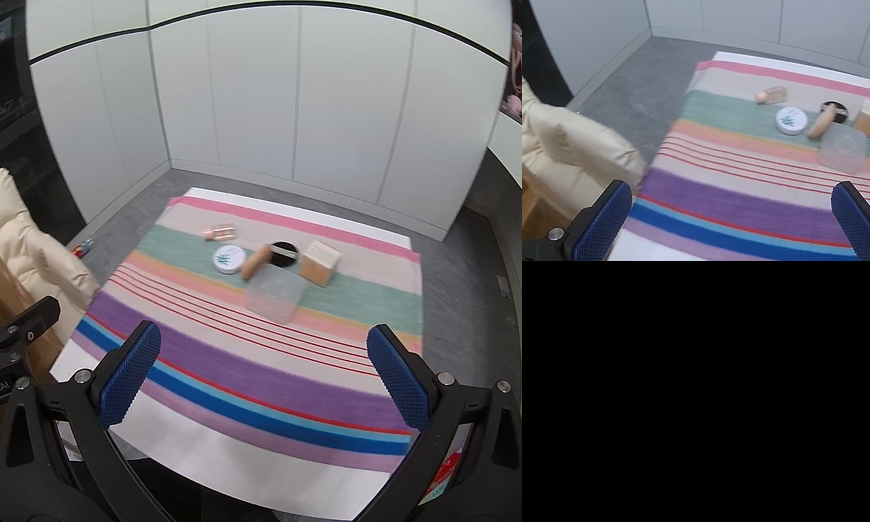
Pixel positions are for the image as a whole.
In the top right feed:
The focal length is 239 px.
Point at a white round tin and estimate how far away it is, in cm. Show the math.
Pixel: (791, 119)
Edges: (774, 120), (808, 120)
Size in pixels = 808 - 774 = 34 px
Physical size ≈ 6.1 cm
Depth = focal length * physical size / size in pixels = 239 * 6.1 / 34 = 42.9 cm
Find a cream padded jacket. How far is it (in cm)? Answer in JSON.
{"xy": [537, 119], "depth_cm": 36.9}
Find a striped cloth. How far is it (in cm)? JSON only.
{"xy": [771, 201], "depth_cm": 32.4}
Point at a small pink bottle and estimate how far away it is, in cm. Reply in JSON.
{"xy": [771, 95], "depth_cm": 44.7}
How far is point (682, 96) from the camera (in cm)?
113.8
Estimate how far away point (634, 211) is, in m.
0.312
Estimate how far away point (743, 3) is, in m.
1.176
